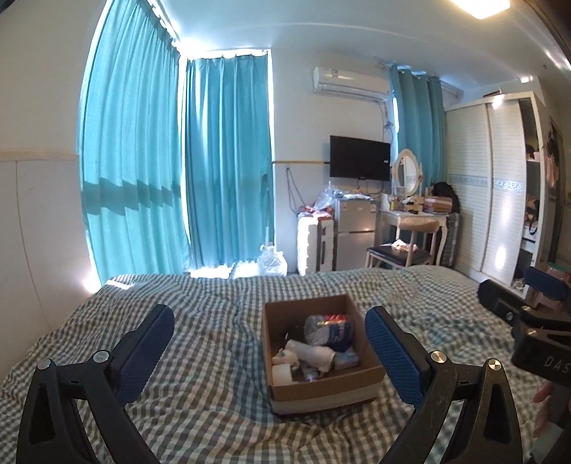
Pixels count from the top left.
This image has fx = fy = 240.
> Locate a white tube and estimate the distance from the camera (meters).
column 311, row 353, 0.40m
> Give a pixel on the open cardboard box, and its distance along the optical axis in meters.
column 354, row 390, 0.29m
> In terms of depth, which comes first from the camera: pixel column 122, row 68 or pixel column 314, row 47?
pixel column 122, row 68
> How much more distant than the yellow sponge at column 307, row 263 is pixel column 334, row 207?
No yellow sponge in view, so I can't say.
